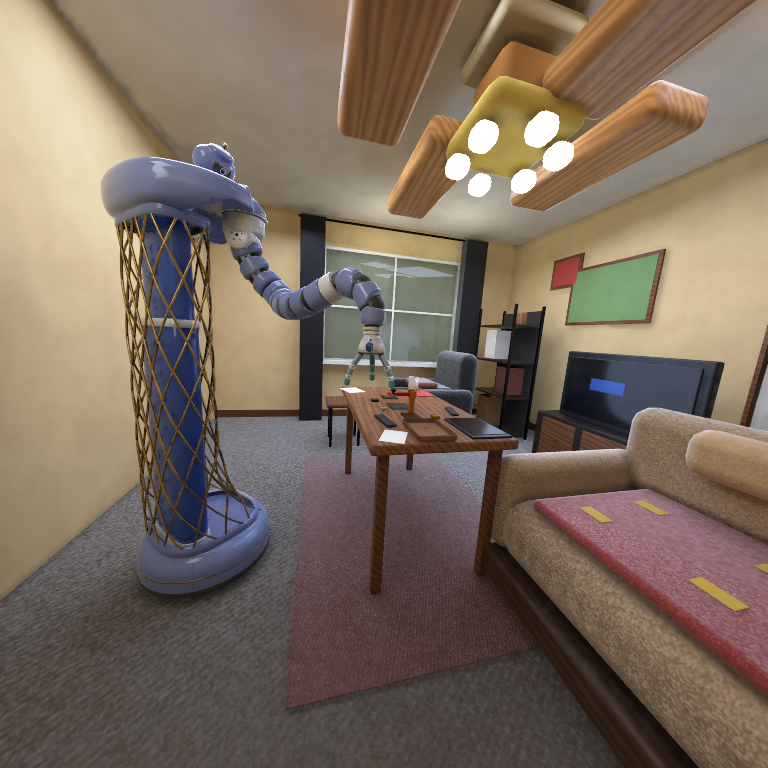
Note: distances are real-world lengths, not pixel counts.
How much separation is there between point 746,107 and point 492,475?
2.750 m

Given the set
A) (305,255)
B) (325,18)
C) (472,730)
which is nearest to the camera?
(472,730)

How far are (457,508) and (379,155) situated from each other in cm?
290.7

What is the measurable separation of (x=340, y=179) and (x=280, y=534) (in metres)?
3.132

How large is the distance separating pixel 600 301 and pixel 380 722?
3751 mm

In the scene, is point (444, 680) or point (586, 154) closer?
point (444, 680)

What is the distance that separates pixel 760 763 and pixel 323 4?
2836 mm

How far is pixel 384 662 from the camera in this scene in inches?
40.89

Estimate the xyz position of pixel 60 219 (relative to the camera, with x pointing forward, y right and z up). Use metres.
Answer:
(1.440, -1.657, 0.842)

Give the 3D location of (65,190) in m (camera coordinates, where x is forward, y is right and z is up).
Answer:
(1.466, -1.660, 1.009)

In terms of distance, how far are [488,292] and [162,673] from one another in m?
4.806

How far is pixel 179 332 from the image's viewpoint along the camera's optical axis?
3.623ft

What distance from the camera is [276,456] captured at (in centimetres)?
270.0

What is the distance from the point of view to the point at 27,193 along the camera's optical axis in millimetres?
1274

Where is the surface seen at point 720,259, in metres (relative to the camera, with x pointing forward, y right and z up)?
(2.169, 2.595, 0.960)

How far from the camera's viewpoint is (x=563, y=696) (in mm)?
975

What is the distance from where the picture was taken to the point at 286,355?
12.581 ft

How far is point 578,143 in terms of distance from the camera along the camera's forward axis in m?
1.659

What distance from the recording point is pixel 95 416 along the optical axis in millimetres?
1692

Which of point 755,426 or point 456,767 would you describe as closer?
point 456,767

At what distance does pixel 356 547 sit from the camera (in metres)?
1.592

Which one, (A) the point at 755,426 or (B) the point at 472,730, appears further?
(A) the point at 755,426

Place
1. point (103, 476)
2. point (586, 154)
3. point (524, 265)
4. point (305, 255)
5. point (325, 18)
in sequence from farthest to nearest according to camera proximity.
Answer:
point (524, 265)
point (305, 255)
point (103, 476)
point (586, 154)
point (325, 18)
